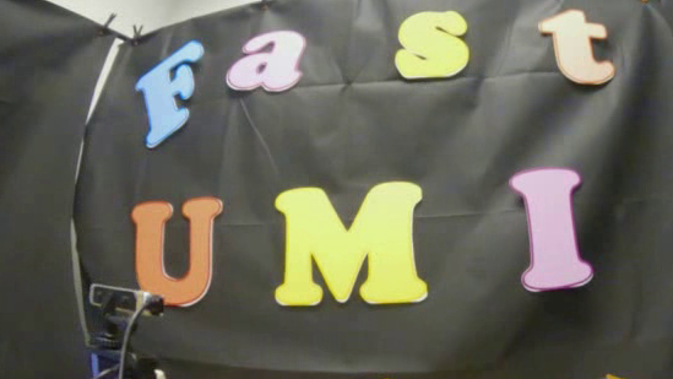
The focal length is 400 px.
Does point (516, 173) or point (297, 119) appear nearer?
point (516, 173)

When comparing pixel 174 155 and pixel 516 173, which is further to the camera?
pixel 174 155

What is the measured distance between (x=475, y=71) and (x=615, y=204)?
1.725ft

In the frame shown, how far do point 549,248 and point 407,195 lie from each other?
348 mm

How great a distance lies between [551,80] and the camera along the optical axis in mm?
865

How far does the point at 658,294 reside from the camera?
640 mm

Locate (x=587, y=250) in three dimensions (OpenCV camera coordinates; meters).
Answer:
(0.548, 0.150, 0.728)

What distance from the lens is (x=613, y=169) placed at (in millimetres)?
753

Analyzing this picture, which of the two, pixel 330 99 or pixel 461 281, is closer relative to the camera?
pixel 461 281

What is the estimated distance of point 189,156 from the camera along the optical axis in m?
1.056

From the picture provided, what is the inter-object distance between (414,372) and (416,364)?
20 mm

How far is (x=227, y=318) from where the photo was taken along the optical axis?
2.905 ft

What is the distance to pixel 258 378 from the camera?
822 millimetres

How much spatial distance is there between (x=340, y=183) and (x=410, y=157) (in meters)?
0.176

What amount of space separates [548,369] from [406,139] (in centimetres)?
69.4

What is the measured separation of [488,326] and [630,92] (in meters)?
0.770

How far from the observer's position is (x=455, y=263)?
31.71 inches

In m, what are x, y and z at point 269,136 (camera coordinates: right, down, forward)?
(-0.182, -0.153, 1.011)

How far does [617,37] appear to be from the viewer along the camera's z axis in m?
0.845

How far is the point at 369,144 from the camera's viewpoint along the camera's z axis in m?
0.943

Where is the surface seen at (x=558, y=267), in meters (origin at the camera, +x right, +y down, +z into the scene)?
(0.472, 0.192, 0.734)
